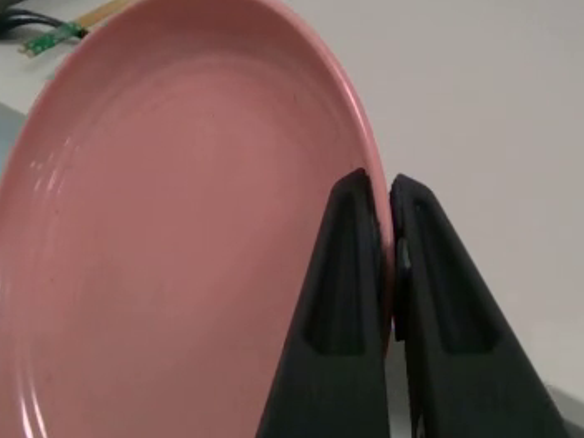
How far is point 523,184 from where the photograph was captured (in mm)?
386

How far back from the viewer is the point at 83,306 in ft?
0.625

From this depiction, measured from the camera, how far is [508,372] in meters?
0.072

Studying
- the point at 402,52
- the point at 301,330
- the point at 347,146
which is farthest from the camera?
the point at 402,52

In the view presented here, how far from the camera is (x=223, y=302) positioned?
158 millimetres

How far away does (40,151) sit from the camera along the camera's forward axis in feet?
0.645

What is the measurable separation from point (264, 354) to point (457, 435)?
3.35 inches

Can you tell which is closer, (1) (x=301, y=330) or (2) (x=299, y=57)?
(1) (x=301, y=330)

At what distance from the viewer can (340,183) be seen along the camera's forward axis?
10.9 cm

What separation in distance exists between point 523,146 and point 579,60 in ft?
0.584

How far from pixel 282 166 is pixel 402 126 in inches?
12.26

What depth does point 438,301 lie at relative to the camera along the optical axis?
0.282 feet

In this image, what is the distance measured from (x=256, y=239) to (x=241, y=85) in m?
0.045

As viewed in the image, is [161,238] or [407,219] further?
[161,238]

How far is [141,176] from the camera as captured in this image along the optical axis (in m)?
0.181

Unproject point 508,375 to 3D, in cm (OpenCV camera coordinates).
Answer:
(3.0, 2.2, 7.2)

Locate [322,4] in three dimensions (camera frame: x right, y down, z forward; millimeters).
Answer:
(35, -244, 611)

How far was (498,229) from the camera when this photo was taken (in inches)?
13.92

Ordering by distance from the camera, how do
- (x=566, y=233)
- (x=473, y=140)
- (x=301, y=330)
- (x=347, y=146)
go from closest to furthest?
1. (x=301, y=330)
2. (x=347, y=146)
3. (x=566, y=233)
4. (x=473, y=140)

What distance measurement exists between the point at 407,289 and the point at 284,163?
64 millimetres

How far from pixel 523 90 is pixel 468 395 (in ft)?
1.547

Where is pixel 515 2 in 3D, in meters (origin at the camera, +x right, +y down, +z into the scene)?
(0.266, -0.259, 0.619)
